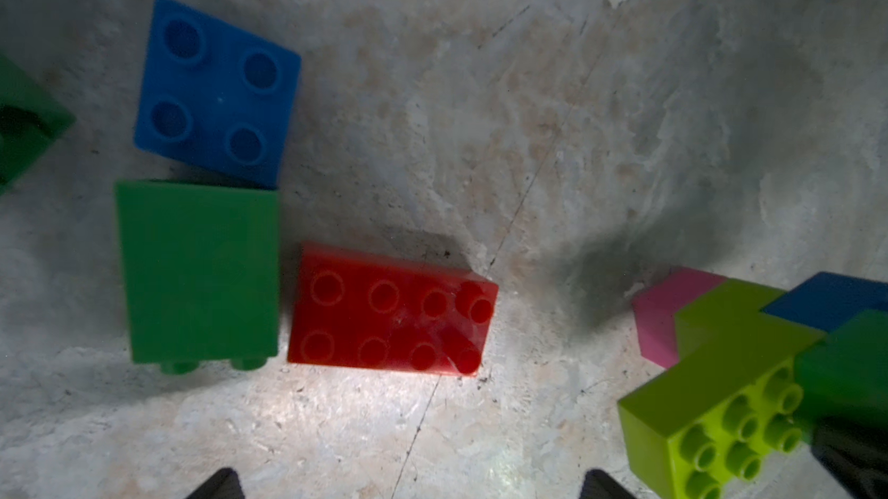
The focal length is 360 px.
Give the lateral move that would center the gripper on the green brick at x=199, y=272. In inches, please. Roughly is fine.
2 inches to the left.
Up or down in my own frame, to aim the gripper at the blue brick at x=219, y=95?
It's up.
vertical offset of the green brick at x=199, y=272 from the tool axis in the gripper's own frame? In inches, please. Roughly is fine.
Move 2 inches up.
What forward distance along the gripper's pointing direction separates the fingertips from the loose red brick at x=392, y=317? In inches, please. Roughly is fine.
Around 1 inch.
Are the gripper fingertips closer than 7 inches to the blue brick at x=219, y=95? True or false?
True.
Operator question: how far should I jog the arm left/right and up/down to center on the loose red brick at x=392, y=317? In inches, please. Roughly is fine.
0 inches to the left, 1 inch up.
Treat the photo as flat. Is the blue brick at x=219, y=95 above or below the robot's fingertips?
The blue brick at x=219, y=95 appears above the robot's fingertips in the photo.
